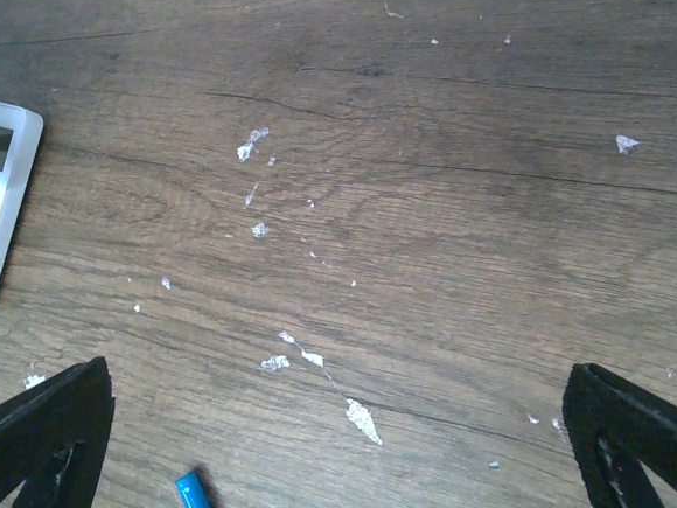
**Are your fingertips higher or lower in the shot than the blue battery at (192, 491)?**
higher

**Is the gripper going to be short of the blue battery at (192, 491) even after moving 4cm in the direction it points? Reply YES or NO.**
YES

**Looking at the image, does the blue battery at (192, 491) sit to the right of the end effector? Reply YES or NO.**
NO

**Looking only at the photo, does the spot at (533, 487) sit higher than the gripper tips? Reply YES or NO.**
NO

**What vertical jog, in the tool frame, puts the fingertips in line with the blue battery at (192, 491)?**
down 14.0cm

